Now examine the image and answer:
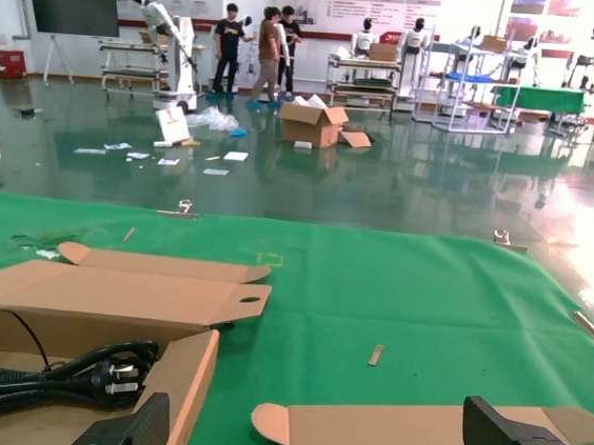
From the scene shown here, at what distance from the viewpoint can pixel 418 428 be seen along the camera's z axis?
0.36 m

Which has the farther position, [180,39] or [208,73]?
[208,73]

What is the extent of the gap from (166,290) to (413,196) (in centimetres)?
283.5

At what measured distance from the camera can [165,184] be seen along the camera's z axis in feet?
9.84

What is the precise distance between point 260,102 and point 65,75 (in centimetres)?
283.3

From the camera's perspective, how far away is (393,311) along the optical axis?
52.6 cm

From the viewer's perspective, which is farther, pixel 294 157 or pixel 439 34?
pixel 439 34

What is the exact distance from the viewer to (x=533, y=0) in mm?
5027

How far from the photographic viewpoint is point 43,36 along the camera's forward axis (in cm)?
553.1

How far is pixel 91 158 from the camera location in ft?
10.97

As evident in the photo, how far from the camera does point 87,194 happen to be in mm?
2723

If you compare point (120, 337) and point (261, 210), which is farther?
point (261, 210)

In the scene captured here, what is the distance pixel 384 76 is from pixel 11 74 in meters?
5.02

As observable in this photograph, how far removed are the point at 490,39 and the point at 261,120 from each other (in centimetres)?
275.3

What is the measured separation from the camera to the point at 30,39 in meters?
5.53

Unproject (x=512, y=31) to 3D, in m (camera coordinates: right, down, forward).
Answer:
(2.658, -2.366, 5.109)

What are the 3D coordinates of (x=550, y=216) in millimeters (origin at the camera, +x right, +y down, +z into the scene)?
(1787, -44, 2910)

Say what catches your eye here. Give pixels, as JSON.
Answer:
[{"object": "cord", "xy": [58, 379]}]
